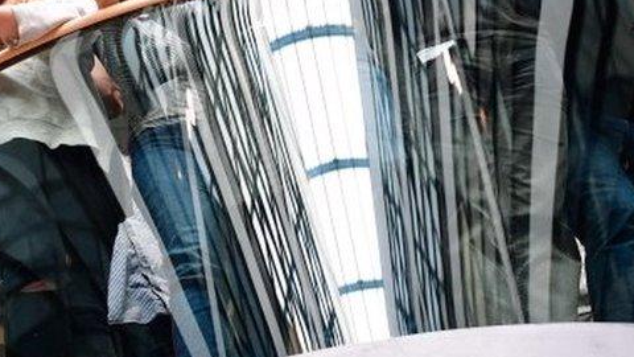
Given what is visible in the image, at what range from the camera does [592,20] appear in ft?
19.7

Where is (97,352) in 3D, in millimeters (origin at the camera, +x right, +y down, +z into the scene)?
(-527, 416, 5644)

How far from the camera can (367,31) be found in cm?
594

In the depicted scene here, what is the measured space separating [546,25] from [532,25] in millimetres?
34

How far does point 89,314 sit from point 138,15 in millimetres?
822

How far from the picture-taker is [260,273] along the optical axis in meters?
5.63

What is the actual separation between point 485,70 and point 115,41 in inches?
37.2

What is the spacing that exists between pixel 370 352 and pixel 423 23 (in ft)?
3.11

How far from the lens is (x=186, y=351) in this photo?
18.4ft

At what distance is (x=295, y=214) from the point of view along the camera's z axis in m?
5.68

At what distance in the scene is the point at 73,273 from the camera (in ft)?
18.8

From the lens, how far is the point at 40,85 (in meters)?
6.00

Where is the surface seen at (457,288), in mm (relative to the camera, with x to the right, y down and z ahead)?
(335, 262, 5584)

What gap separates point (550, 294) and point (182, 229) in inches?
35.5

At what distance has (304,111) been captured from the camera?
582 cm

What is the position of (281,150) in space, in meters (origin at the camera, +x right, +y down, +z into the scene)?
(-0.09, -0.07, 5.78)

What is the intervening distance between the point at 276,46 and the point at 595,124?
0.83m

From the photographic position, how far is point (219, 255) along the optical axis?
18.6 ft
